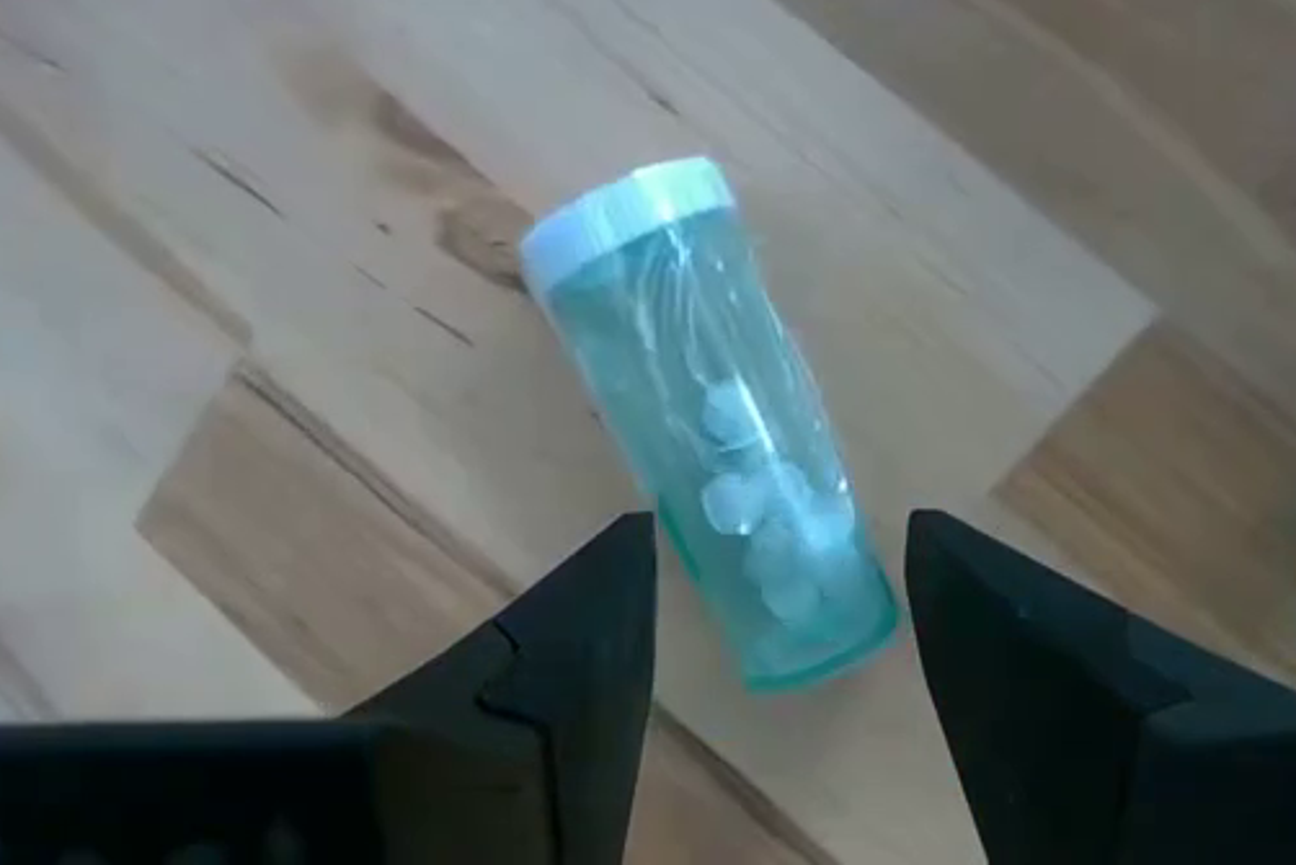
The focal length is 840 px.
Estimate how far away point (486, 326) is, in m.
0.124
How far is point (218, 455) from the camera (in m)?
0.136
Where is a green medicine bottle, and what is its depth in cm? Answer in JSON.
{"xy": [713, 528], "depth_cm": 10.7}
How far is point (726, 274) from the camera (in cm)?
10.6
